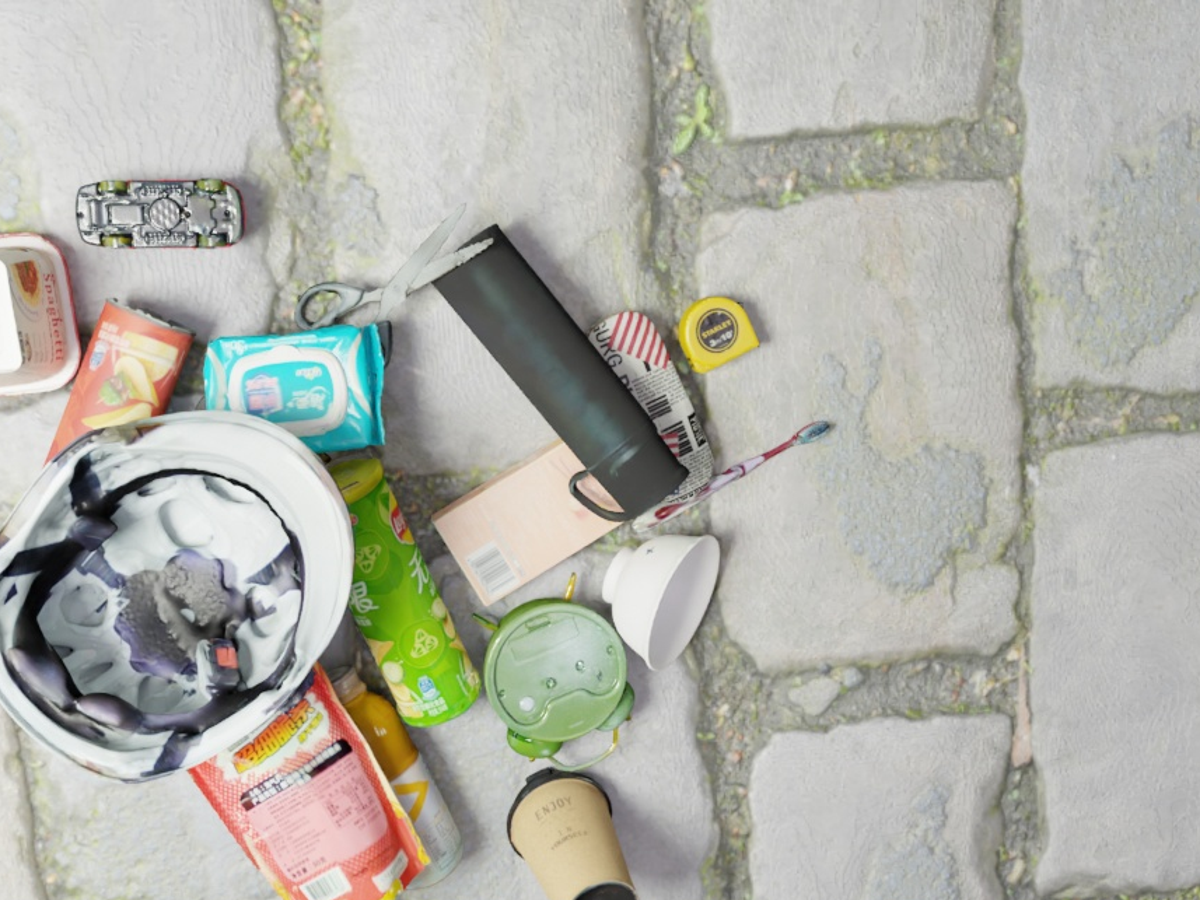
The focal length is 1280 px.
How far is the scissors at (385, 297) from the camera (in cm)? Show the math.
Edges: (315, 328), (486, 236)
True size across the line of sight ≈ 14.6 cm
Size in the image = √((486 − 315)² + (328 − 236)²) = 194 px
Distance = focal length × true size / size in the image = 1280 × 14.6 / 194 = 96.3 cm
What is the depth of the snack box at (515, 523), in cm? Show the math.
Edges: (447, 549), (582, 467)
True size across the line of sight ≈ 12.8 cm
Size in the image = √((582 − 447)² + (549 − 467)²) = 158 px
Distance = focal length × true size / size in the image = 1280 × 12.8 / 158 = 103.7 cm
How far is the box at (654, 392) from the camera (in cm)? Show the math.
Edges: (616, 314), (696, 491)
True size across the line of sight ≈ 15.8 cm
Size in the image = √((696 − 616)² + (491 − 314)²) = 194 px
Distance = focal length × true size / size in the image = 1280 × 15.8 / 194 = 104.2 cm
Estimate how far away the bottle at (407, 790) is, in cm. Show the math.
Edges: (356, 670), (438, 882)
True size across the line of sight ≈ 18.5 cm
Size in the image = √((438 − 356)² + (882 − 670)²) = 227 px
Distance = focal length × true size / size in the image = 1280 × 18.5 / 227 = 104.3 cm
